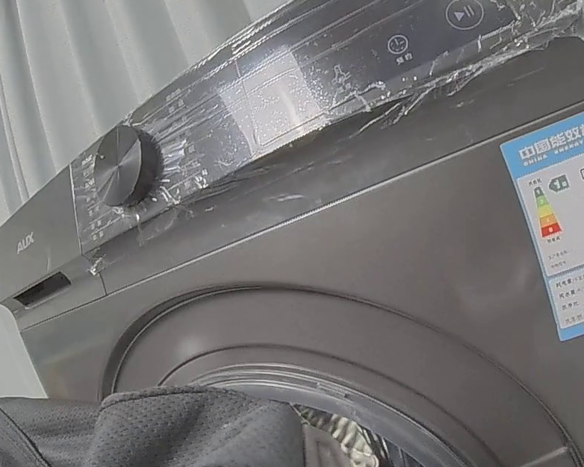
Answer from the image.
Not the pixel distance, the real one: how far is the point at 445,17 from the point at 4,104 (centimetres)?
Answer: The point at 445,17 and the point at 4,104 are 141.9 centimetres apart.
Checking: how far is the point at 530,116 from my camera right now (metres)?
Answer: The camera sees the point at 530,116 at a depth of 0.171 metres.
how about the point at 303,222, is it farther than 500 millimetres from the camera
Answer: No.
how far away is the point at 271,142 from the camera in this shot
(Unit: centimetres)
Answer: Relative to the camera, the point at 271,142 sits at a depth of 21.8 centimetres.
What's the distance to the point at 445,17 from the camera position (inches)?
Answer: The point at 445,17 has a depth from the camera of 6.8 inches.
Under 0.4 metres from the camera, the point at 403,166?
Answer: Yes.
